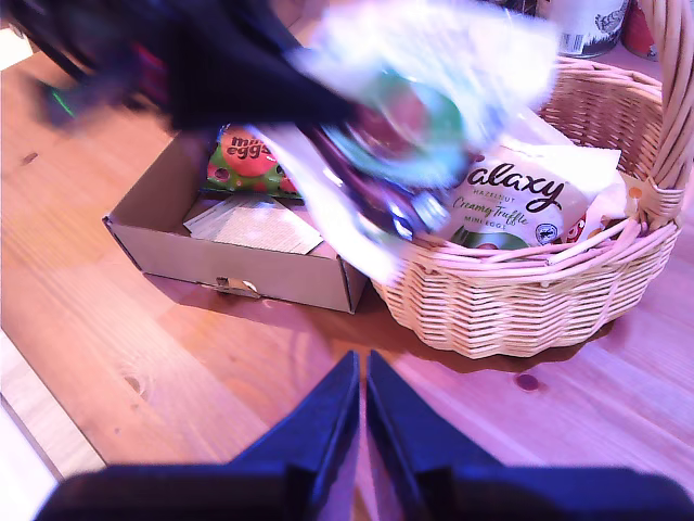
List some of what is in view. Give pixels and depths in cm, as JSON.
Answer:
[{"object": "basket", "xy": [521, 315], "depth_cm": 28.1}, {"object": "box", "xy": [240, 266], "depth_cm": 36.4}]

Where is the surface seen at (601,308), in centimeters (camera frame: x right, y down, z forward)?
(14.5, 2.7, 28.9)

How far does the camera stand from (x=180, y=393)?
353 mm

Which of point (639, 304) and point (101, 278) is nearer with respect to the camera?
point (639, 304)

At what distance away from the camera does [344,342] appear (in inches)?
14.32

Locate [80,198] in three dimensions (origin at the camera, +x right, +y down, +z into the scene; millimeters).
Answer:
(-280, -67, 506)

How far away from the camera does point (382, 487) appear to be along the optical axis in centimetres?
10.3

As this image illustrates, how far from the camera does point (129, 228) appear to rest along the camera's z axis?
367mm

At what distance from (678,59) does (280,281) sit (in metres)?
0.270

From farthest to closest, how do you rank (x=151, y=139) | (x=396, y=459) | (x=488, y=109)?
(x=151, y=139) > (x=488, y=109) > (x=396, y=459)

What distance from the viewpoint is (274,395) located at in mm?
344

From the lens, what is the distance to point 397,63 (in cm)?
19.5

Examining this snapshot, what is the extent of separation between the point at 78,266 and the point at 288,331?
215mm

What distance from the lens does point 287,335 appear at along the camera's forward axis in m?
0.373

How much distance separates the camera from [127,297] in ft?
1.359

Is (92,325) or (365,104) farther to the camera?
(92,325)

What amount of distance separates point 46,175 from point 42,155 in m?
0.041

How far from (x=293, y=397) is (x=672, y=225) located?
0.251 m
